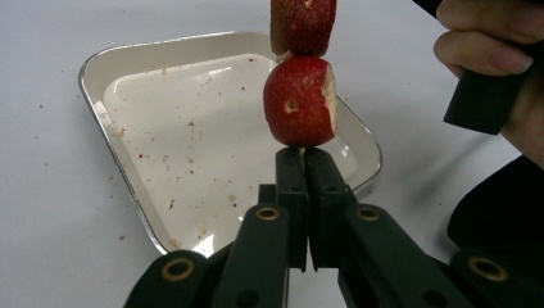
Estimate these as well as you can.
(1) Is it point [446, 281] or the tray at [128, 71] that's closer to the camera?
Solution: point [446, 281]
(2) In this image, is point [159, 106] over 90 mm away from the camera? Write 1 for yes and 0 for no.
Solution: 1
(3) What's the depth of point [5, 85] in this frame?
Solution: 156 mm
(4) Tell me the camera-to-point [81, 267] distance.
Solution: 118 mm
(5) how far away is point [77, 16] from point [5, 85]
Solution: 79 mm
